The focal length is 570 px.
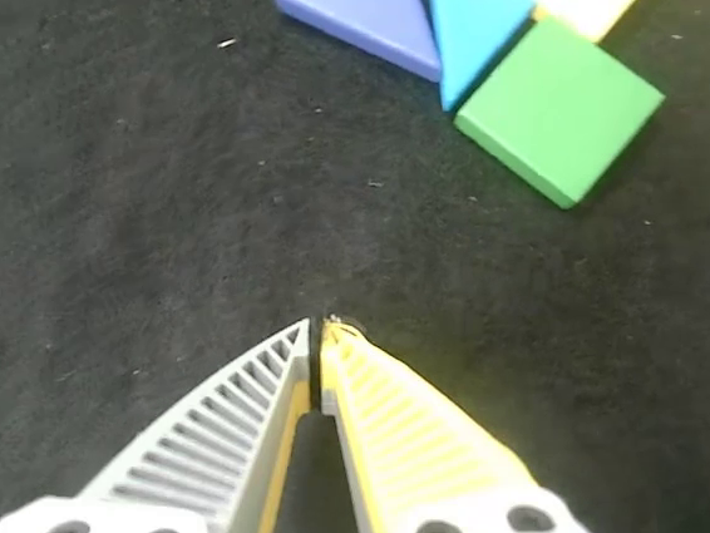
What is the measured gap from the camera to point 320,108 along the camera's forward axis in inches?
5.74

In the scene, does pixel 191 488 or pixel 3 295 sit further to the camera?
pixel 3 295

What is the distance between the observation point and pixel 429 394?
10.3cm

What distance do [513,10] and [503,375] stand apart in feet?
0.292

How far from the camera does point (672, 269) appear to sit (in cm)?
14.0

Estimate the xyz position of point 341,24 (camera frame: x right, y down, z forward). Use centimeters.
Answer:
(-0.3, -6.0, 14.0)

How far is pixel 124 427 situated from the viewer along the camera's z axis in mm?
141

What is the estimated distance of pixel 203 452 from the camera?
8.8 centimetres

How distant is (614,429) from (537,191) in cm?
5.9

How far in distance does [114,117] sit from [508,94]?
102 millimetres

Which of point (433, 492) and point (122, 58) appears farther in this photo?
point (122, 58)

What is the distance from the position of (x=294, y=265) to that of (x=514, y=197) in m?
0.058

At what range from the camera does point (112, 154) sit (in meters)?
0.149

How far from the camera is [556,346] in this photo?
139 millimetres

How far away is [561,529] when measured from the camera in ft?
0.235

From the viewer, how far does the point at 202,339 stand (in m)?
0.143

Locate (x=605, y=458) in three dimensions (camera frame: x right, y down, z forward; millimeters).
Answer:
(58, 45, 136)

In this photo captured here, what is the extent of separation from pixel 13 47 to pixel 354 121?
9.8 cm

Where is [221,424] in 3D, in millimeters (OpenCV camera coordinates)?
(-22, 26, 94)

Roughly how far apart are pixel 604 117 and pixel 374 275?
66mm

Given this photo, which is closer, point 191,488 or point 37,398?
point 191,488
